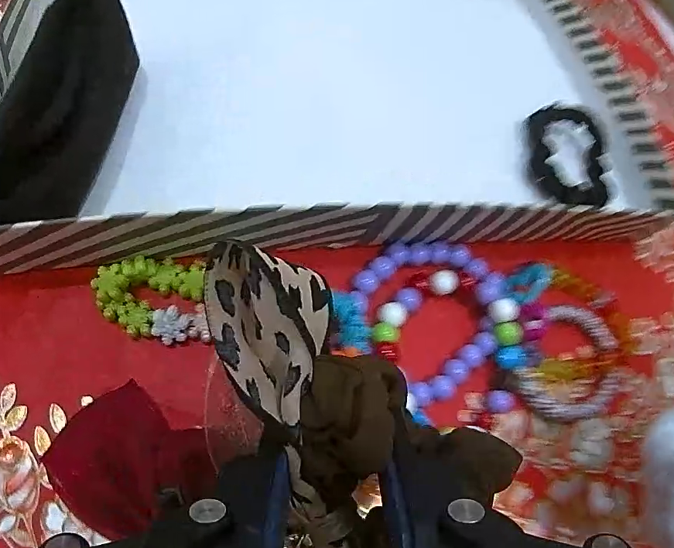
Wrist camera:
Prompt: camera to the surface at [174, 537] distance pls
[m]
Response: 0.068

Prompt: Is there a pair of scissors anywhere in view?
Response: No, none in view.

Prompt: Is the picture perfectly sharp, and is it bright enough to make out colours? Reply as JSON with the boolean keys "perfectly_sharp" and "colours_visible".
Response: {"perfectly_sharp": false, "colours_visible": true}

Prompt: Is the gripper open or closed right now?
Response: The gripper is partly open, with bunched fabric between its fingers.

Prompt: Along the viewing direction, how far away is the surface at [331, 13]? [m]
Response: 0.239

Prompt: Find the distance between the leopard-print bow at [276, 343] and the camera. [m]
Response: 0.103

